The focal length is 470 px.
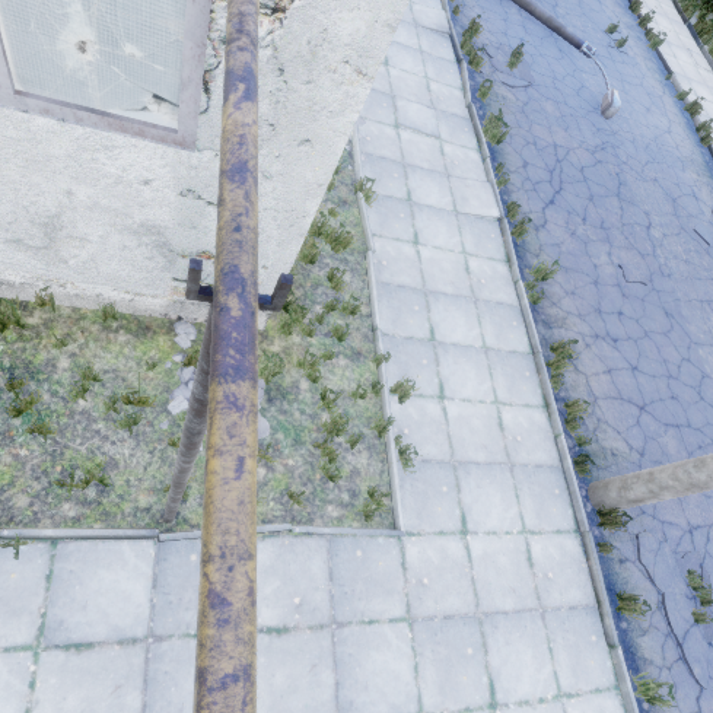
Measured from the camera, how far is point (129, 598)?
175 inches

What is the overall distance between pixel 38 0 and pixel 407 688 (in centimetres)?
721

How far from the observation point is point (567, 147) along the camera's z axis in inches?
488

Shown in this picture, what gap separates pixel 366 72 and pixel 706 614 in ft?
28.2

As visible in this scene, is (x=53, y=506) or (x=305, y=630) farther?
(x=305, y=630)

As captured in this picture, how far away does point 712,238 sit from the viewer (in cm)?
1314

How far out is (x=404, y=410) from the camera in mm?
6919

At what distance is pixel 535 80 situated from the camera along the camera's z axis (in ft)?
43.9

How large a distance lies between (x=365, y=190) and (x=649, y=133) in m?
10.8

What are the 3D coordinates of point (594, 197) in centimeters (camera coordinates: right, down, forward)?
(550, -367, 1179)

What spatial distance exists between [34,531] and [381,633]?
13.0 feet

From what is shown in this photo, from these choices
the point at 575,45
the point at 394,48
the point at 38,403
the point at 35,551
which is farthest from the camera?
the point at 575,45

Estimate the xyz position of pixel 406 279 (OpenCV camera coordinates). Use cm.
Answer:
(80, -128, 816)

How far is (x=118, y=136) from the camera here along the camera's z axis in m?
3.74

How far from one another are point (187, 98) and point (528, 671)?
23.8 ft

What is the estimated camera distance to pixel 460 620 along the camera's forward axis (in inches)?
228

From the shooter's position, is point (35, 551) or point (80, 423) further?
point (80, 423)

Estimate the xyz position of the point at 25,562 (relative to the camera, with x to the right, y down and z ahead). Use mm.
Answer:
(-3322, 2063, 4264)

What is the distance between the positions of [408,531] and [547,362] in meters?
4.26

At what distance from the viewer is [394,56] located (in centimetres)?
1124

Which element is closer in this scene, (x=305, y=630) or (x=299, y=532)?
(x=305, y=630)

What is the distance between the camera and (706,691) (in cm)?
676

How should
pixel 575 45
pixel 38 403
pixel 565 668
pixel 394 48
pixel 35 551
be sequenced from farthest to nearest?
1. pixel 575 45
2. pixel 394 48
3. pixel 565 668
4. pixel 38 403
5. pixel 35 551
